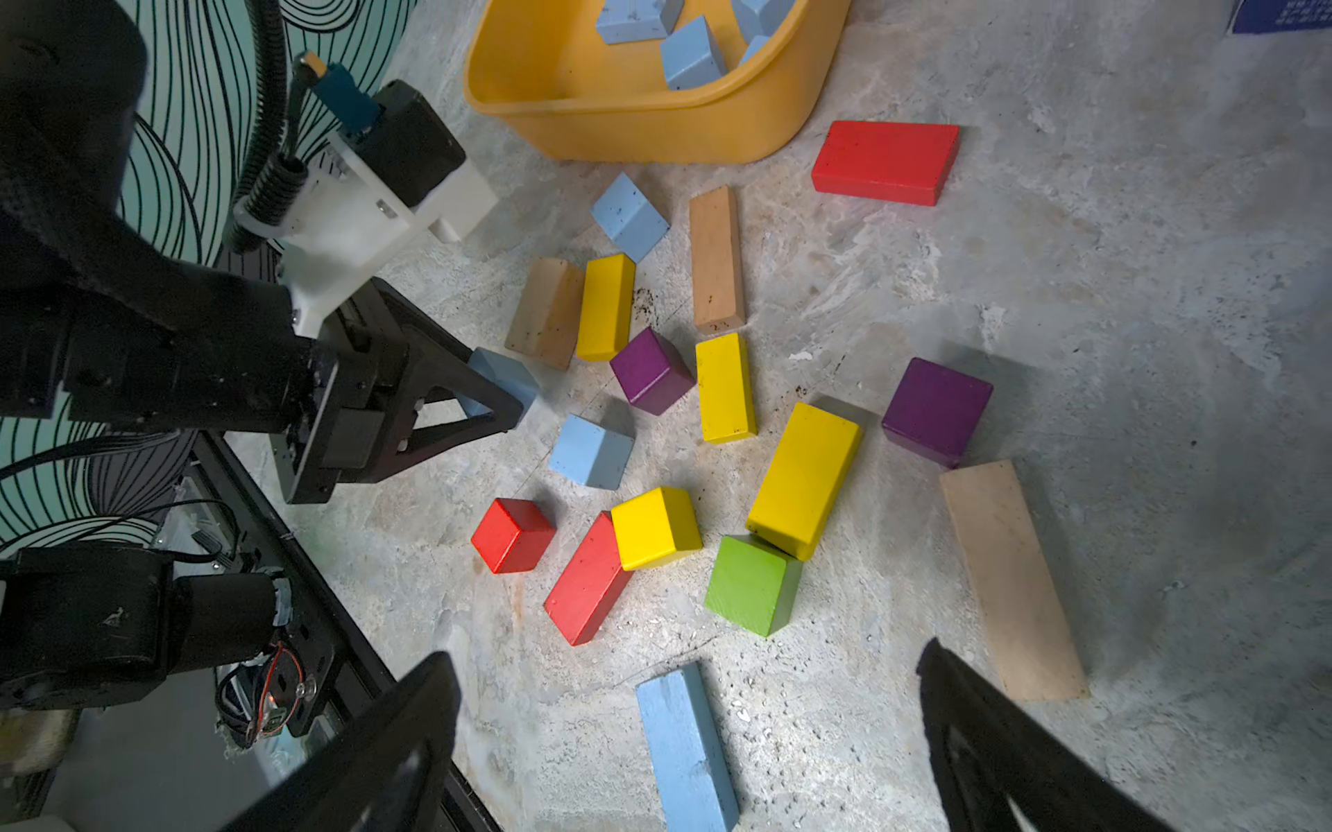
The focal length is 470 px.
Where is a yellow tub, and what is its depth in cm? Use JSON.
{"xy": [562, 84], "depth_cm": 35.9}
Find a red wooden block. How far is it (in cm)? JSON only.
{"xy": [881, 160], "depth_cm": 22.5}
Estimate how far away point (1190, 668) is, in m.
0.155
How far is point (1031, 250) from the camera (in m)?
0.201
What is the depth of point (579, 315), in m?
0.296
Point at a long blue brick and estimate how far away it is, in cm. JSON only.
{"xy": [696, 790], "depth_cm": 20.2}
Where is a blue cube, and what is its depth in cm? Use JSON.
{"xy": [626, 215], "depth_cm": 27.1}
